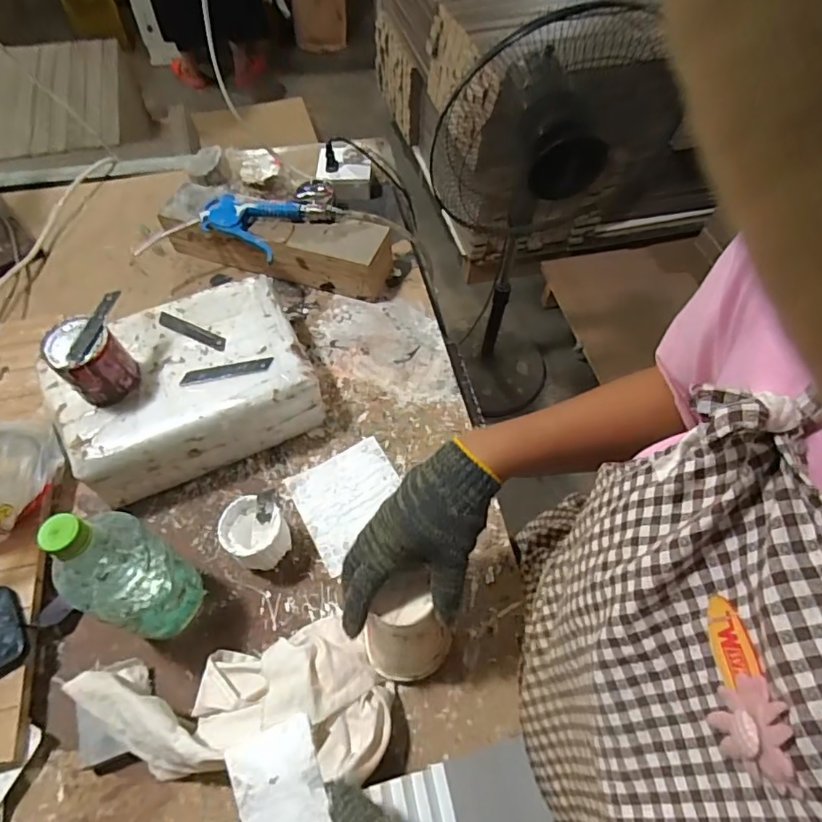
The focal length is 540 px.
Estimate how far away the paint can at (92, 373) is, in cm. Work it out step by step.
Endpoints: (59, 323), (122, 399)
Real span ≈ 10.3 cm
Apparent span = sqrt((122 - 59)^2 + (399 - 323)^2) = 99 px
Depth = focal length * real span / apparent span = 540 * 10.3 / 99 = 56.2 cm
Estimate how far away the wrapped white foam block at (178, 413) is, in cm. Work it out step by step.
Endpoints: (61, 443), (301, 345)
Real span ≈ 30.7 cm
Apparent span = sqrt((301 - 61)^2 + (443 - 345)^2) = 259 px
Depth = focal length * real span / apparent span = 540 * 30.7 / 259 = 64.0 cm
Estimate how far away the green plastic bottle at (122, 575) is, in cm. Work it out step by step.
Endpoints: (37, 533), (201, 605)
Real span ≈ 16.0 cm
Apparent span = sqrt((201 - 37)^2 + (605 - 533)^2) = 179 px
Depth = focal length * real span / apparent span = 540 * 16.0 / 179 = 48.3 cm
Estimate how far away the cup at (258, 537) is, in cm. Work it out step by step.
Endpoints: (254, 495), (254, 570)
Real span ≈ 7.9 cm
Apparent span = 570 - 495 = 75 px
Depth = focal length * real span / apparent span = 540 * 7.9 / 75 = 56.9 cm
